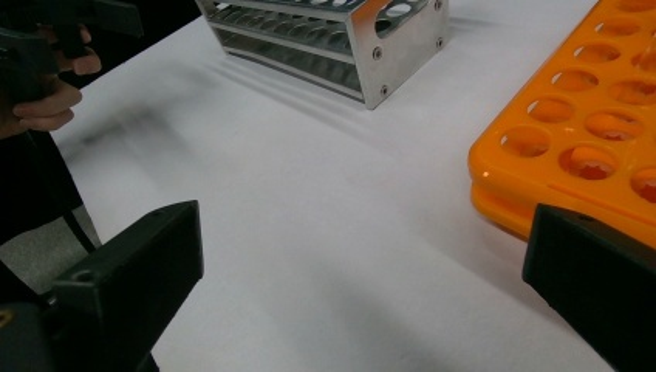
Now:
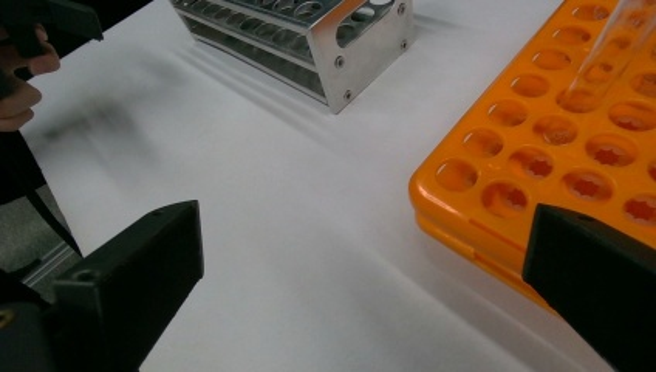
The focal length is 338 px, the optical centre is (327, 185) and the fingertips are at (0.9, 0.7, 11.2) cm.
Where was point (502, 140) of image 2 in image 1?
[573, 105]
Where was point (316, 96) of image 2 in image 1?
[350, 93]
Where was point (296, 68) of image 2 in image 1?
[329, 68]
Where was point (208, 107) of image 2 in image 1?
[239, 111]
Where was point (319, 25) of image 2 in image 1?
[359, 11]
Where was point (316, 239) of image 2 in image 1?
[356, 231]
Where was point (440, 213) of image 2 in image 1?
[509, 182]
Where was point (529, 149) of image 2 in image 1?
[609, 112]
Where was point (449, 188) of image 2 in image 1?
[518, 155]
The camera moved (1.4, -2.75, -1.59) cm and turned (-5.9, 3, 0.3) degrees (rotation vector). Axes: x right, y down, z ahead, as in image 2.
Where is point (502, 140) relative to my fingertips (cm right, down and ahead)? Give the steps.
In image 1: (573, 105)
Lens distortion: small
With the camera's turn undone = (573, 105) rotated by (5.9, -3, -0.3) degrees = (553, 70)
Disparity in y = 70 - 140 = -70 px
Pixels from centre = 70 - 185 = -115 px
Depth = (focal length * move down - pixels from centre * move ahead) / disparity = (338 * (-2.75) - (-115) * (-1.59)) / (-70) = (-929.5 - 182.85) / (-70) = -1112.35 / (-70) = 15.9 cm
Right of the camera = (x - centre x) * depth / focal length = (502 - 327) * 15.9 / 338 = 8.2 cm
Down from the camera = (y - centre y) * depth / focal length = (140 - 185) * 15.9 / 338 = -2.1 cm
From the fingertips = (right, down, depth) - fingertips = (8.2, -2.1, 15.9) - (0.9, 0.7, 11.2) = (7.3, -2.8, 4.7) cm
Between the fingers? no
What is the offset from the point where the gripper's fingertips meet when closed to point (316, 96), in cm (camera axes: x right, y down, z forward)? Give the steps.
In image 1: (350, 93)
Lens distortion: small
With the camera's turn undone = (350, 93) rotated by (5.9, -3, -0.3) degrees = (332, 55)
Disparity in y = 55 - 96 = -41 px
Pixels from centre = 55 - 185 = -130 px
Depth = (focal length * move down - pixels from centre * move ahead) / disparity = (338 * (-2.75) - (-130) * (-1.59)) / (-41) = (-929.5 - 206.7) / (-41) = -1136.2 / (-41) = 27.7 cm
Right of the camera = (x - centre x) * depth / focal length = (316 - 327) * 27.7 / 338 = -0.9 cm
Down from the camera = (y - centre y) * depth / focal length = (96 - 185) * 27.7 / 338 = -7.3 cm
From the fingertips = (right, down, depth) - fingertips = (-0.9, -7.3, 27.7) - (0.9, 0.7, 11.2) = (-1.8, -8.0, 16.5) cm
Between the fingers? no
